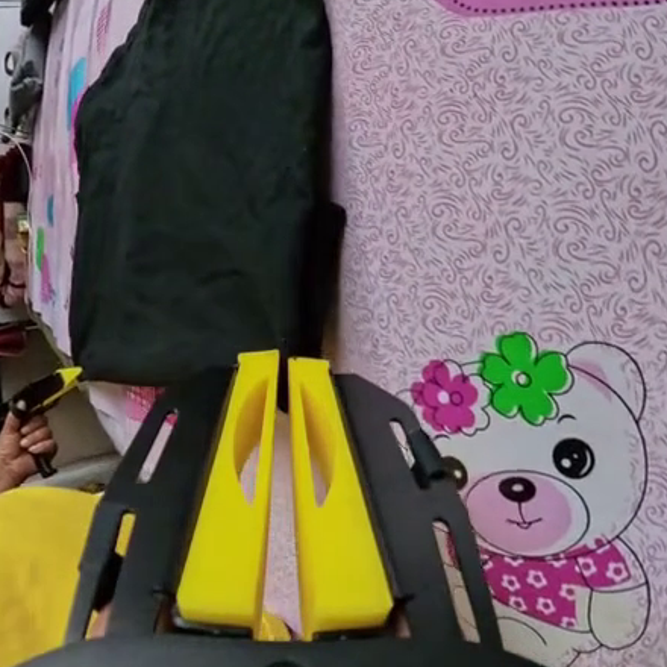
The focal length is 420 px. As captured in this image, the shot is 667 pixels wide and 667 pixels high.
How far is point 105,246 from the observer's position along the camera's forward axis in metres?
0.496

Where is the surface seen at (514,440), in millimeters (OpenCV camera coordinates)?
(81, 46, 177)

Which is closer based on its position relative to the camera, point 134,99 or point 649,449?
point 649,449

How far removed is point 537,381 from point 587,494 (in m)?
0.053

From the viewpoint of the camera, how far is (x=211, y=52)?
0.938 feet

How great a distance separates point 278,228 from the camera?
0.245 meters

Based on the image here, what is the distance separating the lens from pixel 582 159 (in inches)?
5.73

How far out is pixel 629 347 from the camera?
14.2 cm

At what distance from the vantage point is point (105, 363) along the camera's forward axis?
0.489 metres

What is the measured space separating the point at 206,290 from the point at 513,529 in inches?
10.52

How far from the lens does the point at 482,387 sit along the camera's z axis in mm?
187

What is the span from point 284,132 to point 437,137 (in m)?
0.099

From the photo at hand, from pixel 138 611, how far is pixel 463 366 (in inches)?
6.70

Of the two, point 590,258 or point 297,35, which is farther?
point 297,35

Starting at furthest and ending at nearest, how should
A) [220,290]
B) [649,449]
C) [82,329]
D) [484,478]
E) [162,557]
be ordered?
[82,329], [220,290], [484,478], [649,449], [162,557]

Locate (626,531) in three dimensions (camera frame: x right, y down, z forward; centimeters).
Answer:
(12.2, 7.7, 14.0)

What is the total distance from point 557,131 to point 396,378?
0.139 m

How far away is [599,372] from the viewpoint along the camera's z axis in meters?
0.151

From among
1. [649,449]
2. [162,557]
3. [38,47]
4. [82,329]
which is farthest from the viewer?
[38,47]

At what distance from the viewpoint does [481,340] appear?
0.186 m

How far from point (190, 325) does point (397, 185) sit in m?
0.218

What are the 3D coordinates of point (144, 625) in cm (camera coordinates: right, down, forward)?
(-2.7, 4.3, 5.0)

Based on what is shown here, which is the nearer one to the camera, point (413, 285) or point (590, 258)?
point (590, 258)
